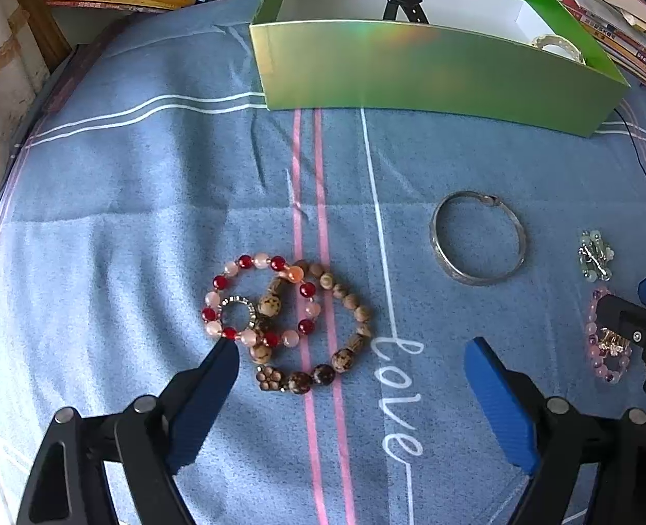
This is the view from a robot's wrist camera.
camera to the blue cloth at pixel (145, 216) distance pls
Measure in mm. about 183mm
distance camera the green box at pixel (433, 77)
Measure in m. about 0.167m
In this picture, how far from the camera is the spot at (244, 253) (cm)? about 17.2cm
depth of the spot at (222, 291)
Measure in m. about 0.165m
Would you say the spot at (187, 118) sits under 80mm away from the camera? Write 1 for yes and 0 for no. 0
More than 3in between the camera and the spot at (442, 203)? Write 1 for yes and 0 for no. 1
